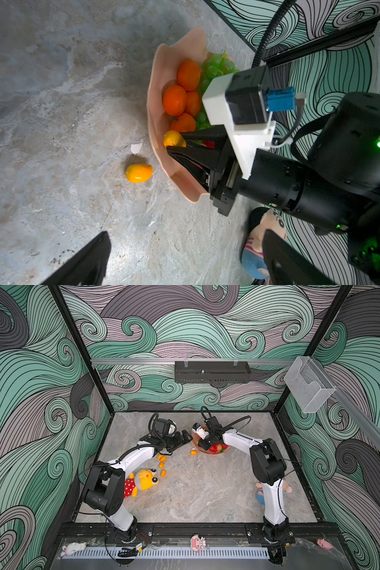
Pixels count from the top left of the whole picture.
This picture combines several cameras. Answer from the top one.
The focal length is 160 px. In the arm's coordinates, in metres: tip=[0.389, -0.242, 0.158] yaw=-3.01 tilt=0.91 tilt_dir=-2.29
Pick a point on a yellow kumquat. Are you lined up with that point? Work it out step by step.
Yellow kumquat: at (172, 138)
Going straight down, the gripper lands at: (102, 198)
Gap right in the image ≈ 0.068 m
Gap up in the image ≈ 0.071 m
Image right, in the arm's axes = (cos(yaw), sin(yaw)) = (cos(-3.01), sin(-3.01)) = (-0.991, -0.131)
Image up, in the arm's axes = (-sin(yaw), cos(yaw)) = (0.131, -0.991)
Move = gap right * image right + gap up * image up = 0.068 * (-0.991, -0.131) + 0.071 * (0.131, -0.991) = (-0.058, -0.079) m
Goal = tip + move = (0.389, -0.242) + (-0.058, -0.079) = (0.331, -0.321) m
Distance to move = sqrt((-0.058)^2 + (-0.079)^2) = 0.098 m
Lined up (within 0.02 m)? 0.098 >= 0.02, so no
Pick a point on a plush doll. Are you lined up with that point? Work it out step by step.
Plush doll: at (257, 234)
Going straight down, the gripper lands at: (102, 198)
Gap right in the image ≈ 0.390 m
Gap up in the image ≈ -0.146 m
Image right, in the arm's axes = (cos(yaw), sin(yaw)) = (cos(-3.01), sin(-3.01)) = (-0.991, -0.131)
Image up, in the arm's axes = (-sin(yaw), cos(yaw)) = (0.131, -0.991)
Move = gap right * image right + gap up * image up = 0.390 * (-0.991, -0.131) + (-0.146) * (0.131, -0.991) = (-0.406, 0.094) m
Goal = tip + move = (0.389, -0.242) + (-0.406, 0.094) = (-0.017, -0.148) m
Distance to move = sqrt((-0.406)^2 + 0.094^2) = 0.417 m
Lined up (within 0.02 m)? 0.417 >= 0.02, so no
